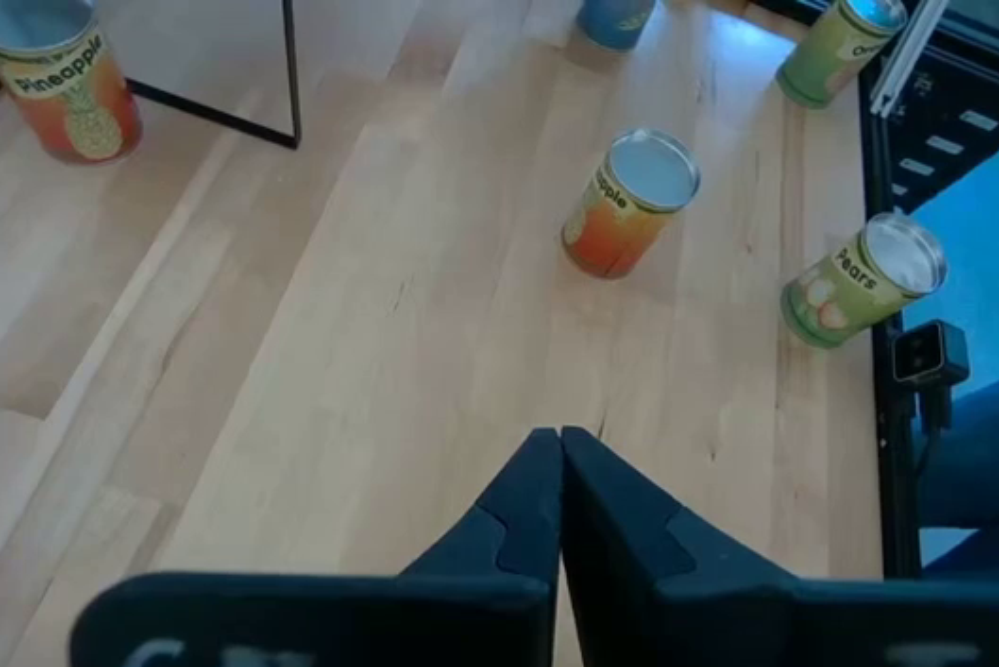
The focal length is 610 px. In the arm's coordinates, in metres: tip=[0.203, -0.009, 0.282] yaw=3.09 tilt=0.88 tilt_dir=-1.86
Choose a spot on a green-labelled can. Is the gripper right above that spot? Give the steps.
Green-labelled can: pixel (888, 267)
Spot straight below the gripper: (380, 606)
Offset right in the image: about 0.325 m
Offset up in the image: about 0.218 m
Image right, in the arm's axes = (cos(yaw), sin(yaw)) = (cos(3.09), sin(3.09)) = (-0.999, 0.052)
Image up, in the arm's axes = (-sin(yaw), cos(yaw)) = (-0.052, -0.999)
Move = offset right * image right + offset up * image up = 0.325 * (-0.999, 0.052) + 0.218 * (-0.052, -0.999) = (-0.336, -0.201) m
Goal = tip + move = (0.203, -0.009) + (-0.336, -0.201) = (-0.133, -0.210) m
Length of the move = sqrt((-0.336)^2 + (-0.201)^2) = 0.392 m
Lined up (within 0.02 m)? 0.392 >= 0.02, so no
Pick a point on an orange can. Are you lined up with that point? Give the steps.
Orange can: pixel (644, 182)
Spot straight below the gripper: (380, 606)
Offset right in the image: about 0.141 m
Offset up in the image: about 0.256 m
Image right, in the arm's axes = (cos(yaw), sin(yaw)) = (cos(3.09), sin(3.09)) = (-0.999, 0.052)
Image up, in the arm's axes = (-sin(yaw), cos(yaw)) = (-0.052, -0.999)
Move = offset right * image right + offset up * image up = 0.141 * (-0.999, 0.052) + 0.256 * (-0.052, -0.999) = (-0.154, -0.248) m
Goal = tip + move = (0.203, -0.009) + (-0.154, -0.248) = (0.049, -0.257) m
Length of the move = sqrt((-0.154)^2 + (-0.248)^2) = 0.292 m
Lined up (within 0.02 m)? 0.292 >= 0.02, so no
